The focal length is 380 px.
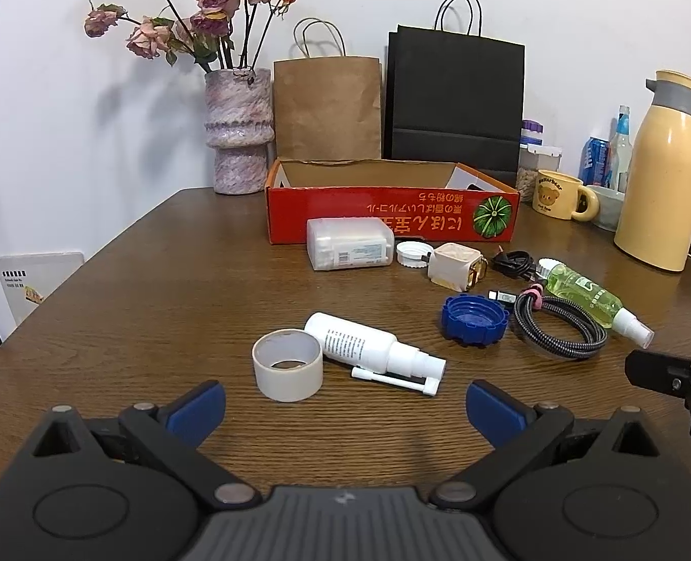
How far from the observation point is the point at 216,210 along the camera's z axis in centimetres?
59.2

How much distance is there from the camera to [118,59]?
63.4cm

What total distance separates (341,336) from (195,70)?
71.7 cm

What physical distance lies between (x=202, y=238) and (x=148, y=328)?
8.49 inches

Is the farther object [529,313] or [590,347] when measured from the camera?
[529,313]

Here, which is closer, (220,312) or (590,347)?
(590,347)

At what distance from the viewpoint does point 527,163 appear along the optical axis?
67.2 centimetres

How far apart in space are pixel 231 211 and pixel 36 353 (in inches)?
15.55

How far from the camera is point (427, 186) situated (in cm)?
66.8

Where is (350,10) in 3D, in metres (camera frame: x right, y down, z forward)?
(0.008, -0.548, 0.625)

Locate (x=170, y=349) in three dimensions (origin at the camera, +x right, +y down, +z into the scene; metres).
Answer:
(-0.134, 0.052, 0.264)

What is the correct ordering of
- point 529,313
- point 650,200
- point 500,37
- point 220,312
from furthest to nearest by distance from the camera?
point 500,37 → point 650,200 → point 220,312 → point 529,313

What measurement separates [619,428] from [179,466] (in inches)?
3.81

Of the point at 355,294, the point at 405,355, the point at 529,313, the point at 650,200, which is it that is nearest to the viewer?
the point at 405,355

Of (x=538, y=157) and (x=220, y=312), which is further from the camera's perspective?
(x=538, y=157)

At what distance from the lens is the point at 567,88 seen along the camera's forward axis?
0.689 m

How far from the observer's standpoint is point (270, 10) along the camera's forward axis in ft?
2.023

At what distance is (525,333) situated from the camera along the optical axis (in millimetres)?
277

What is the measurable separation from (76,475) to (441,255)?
0.342m

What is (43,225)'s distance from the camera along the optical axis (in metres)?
0.795

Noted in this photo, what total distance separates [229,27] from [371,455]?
2.084ft

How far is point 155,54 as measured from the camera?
1.565 feet

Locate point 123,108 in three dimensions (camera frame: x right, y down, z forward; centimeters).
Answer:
(-50.4, -39.6, 68.8)
